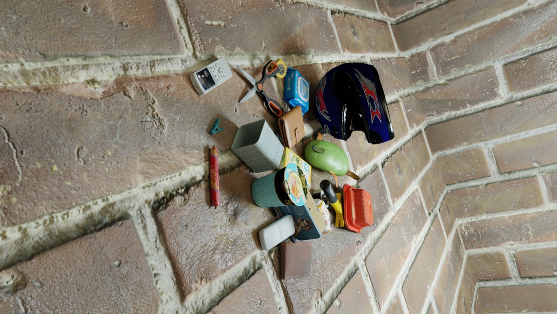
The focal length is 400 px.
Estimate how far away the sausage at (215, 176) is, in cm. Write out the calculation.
Edge pixels: (213, 146), (215, 208)
Real size ≈ 14.4 cm
Size in pixels = √((215 − 213)² + (208 − 146)²) = 62 px
Depth = focal length × real size / size in pixels = 400 × 14.4 / 62 = 92.9 cm
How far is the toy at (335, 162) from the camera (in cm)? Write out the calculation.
Edge pixels: (311, 140), (358, 180)
Real size ≈ 20.9 cm
Size in pixels = √((358 − 311)² + (180 − 140)²) = 62 px
Depth = focal length × real size / size in pixels = 400 × 20.9 / 62 = 134.8 cm
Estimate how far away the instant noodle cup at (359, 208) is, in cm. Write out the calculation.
Edge pixels: (357, 188), (359, 232)
Real size ≈ 16.0 cm
Size in pixels = √((359 − 357)² + (232 − 188)²) = 44 px
Depth = focal length × real size / size in pixels = 400 × 16.0 / 44 = 145.5 cm
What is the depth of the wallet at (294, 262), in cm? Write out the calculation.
Edge pixels: (296, 241), (296, 278)
Real size ≈ 10.0 cm
Size in pixels = 278 − 241 = 37 px
Depth = focal length × real size / size in pixels = 400 × 10.0 / 37 = 108.1 cm
